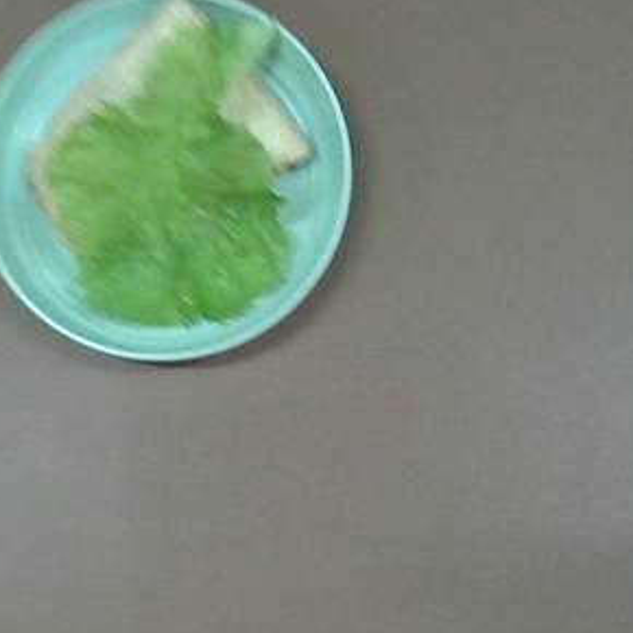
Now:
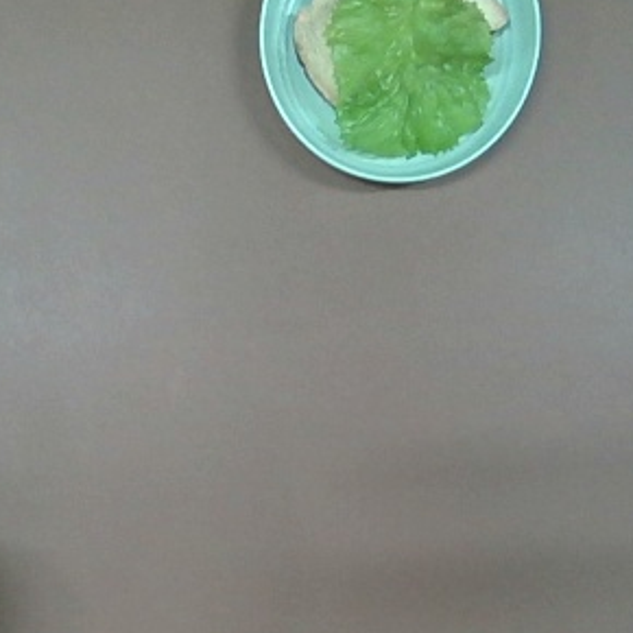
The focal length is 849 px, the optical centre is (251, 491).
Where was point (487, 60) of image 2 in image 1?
[276, 199]
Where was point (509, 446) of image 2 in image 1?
out of view
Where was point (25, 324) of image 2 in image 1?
out of view
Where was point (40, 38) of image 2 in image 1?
out of view
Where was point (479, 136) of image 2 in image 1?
[280, 298]
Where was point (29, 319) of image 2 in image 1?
out of view
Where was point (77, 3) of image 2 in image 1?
out of view
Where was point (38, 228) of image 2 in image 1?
out of view
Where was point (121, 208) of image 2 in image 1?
out of view
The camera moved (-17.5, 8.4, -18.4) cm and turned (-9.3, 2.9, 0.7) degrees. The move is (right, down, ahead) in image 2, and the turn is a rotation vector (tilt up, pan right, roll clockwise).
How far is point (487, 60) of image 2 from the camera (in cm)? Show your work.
Match in image 1: (276, 199)
Lens distortion: small
Without the rotation = (276, 199) rotated by (9.3, -2.9, -0.7) degrees = (228, 34)
Shift in x = 228 - 487 = -259 px
Pixels from centre = 228 - 251 = -23 px
Depth = (focal length · move right - pixels from centre · move ahead) / shift = (849 · (-17.5) - (-23) · (-18.4)) / (-259) = (-14857.5 - 423.2) / (-259) = -15280.7 / (-259) = 59.0 cm
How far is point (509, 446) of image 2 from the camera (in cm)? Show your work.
Match in image 1: out of view, so can't triangulate
Estimated depth ≈ 66.2 cm
